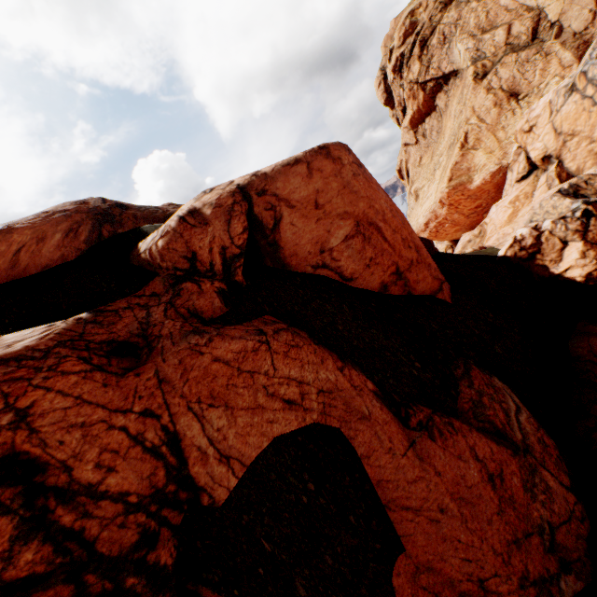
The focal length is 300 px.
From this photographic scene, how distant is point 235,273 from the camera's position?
239 inches

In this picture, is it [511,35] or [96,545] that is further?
[511,35]

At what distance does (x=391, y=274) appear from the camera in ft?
23.0

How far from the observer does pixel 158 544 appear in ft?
11.3

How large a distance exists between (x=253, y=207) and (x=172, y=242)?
6.41ft

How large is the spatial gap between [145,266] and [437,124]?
1372 inches

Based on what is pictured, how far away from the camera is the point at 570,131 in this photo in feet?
54.3

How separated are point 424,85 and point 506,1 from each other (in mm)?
7716

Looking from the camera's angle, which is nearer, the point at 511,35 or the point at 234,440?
the point at 234,440

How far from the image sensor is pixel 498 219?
20484mm

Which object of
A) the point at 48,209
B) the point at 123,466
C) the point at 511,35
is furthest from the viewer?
the point at 511,35

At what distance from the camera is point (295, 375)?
5008mm

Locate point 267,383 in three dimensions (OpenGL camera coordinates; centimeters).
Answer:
(-51, -139, -485)

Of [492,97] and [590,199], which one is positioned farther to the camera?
[492,97]

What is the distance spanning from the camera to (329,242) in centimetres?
675

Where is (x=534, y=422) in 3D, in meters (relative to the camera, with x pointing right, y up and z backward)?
(4.38, -2.30, -5.55)

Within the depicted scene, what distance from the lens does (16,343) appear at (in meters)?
4.15

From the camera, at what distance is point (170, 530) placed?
12.0ft

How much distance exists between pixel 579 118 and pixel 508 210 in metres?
5.65

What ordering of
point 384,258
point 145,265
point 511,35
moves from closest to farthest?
point 145,265
point 384,258
point 511,35

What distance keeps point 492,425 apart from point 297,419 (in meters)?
3.57

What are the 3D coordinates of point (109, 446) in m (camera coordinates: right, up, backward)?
(-2.38, -1.86, -3.76)

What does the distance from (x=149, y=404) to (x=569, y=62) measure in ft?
106
